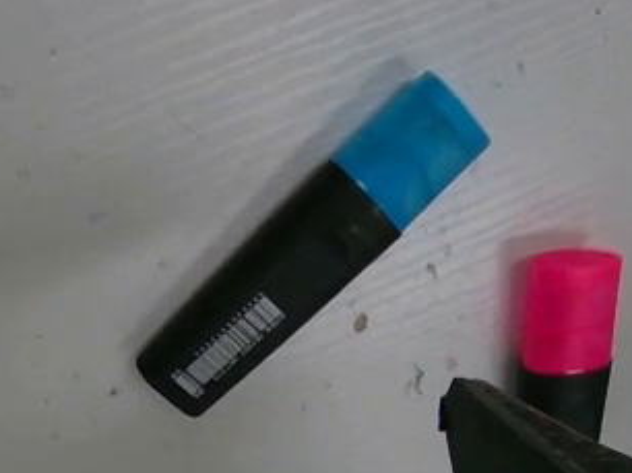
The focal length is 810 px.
how long is the blue-capped highlighter actually, not in the image
Roughly is fine.
=> 0.10m
Is the blue-capped highlighter more than 0.04m in width? Yes or no?
=> no
Tell me the distance between the camera and the blue-capped highlighter. Roughly is fine.
=> 0.20m
